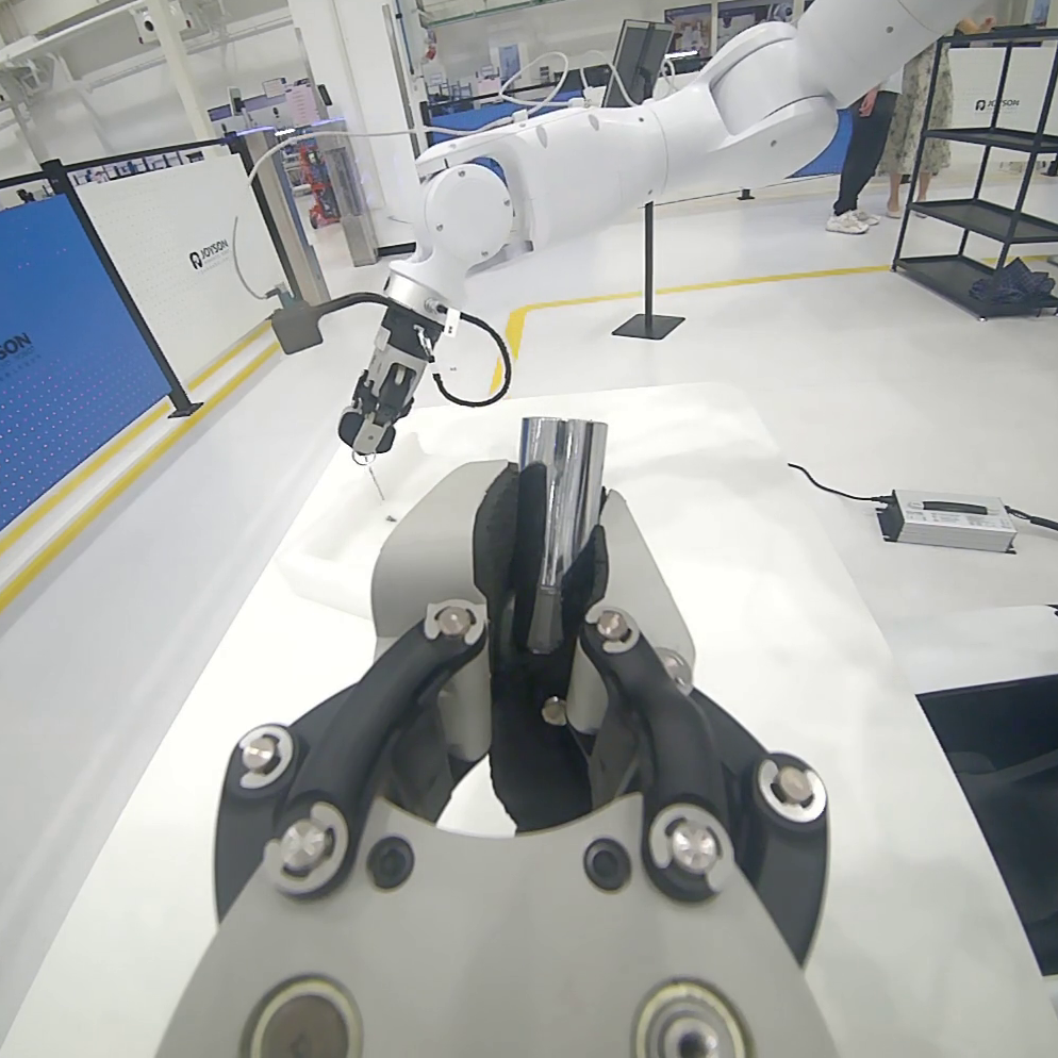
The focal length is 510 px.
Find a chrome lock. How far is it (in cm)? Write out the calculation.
Position in the image: (557, 509)
Opposite edges: (553, 650), (564, 418)
Size in pixels = √((564 − 553)² + (650 − 418)²) = 232 px
True size ≈ 5.2 cm
Distance = focal length × true size / size in pixels = 510 × 5.2 / 232 = 11.4 cm
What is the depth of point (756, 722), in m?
0.360
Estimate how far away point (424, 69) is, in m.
4.421
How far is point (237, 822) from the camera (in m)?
0.068
